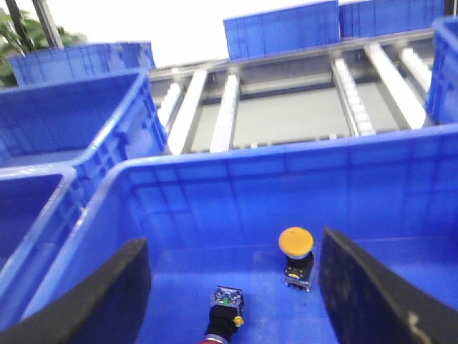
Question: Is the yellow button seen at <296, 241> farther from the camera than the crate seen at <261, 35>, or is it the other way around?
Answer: the crate

